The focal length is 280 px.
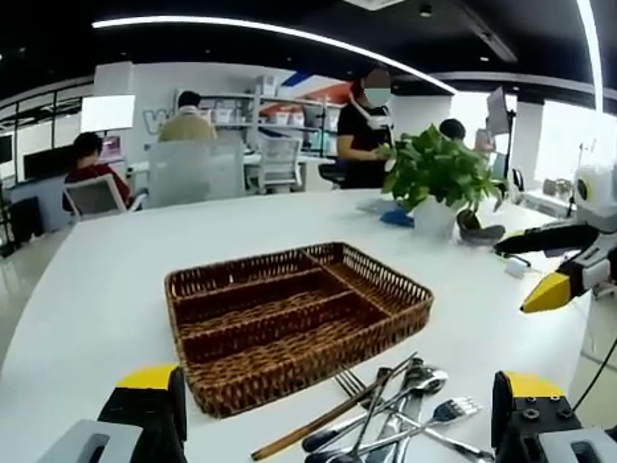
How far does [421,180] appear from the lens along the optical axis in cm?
72.9

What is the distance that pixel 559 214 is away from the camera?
238.2 cm

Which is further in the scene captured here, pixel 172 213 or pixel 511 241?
pixel 172 213

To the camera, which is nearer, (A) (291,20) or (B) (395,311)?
(B) (395,311)

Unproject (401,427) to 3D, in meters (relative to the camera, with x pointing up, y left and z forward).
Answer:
(-0.201, -0.089, 0.221)

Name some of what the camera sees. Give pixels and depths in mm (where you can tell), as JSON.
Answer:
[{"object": "white table", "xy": [89, 304]}, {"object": "potted green plant", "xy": [445, 175], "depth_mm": 687}, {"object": "brown wicker tray", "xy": [295, 320], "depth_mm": 359}]

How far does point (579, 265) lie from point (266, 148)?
113.91 inches

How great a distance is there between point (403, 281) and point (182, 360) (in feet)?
1.15

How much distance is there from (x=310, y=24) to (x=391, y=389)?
4.30 metres

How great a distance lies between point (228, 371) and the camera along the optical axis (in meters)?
0.29

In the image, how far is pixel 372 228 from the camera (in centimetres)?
83.1

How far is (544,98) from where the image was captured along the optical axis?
10.804 ft

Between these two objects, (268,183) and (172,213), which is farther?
(268,183)

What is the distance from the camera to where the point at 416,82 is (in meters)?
5.25

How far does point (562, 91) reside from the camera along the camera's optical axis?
2952mm

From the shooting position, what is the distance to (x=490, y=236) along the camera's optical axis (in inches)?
26.52

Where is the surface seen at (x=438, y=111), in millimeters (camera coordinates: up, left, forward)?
(2584, -2710, 5088)

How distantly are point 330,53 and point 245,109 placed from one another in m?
1.81
